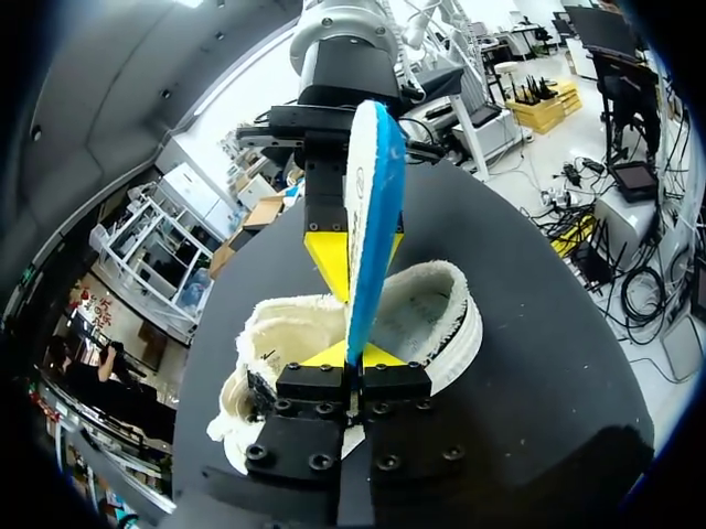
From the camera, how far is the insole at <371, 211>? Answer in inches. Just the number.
3
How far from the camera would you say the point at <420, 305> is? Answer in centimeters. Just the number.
17
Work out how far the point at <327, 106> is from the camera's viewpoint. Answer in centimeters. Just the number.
12
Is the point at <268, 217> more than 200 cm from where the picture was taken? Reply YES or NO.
NO.
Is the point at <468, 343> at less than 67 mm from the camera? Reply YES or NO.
NO.
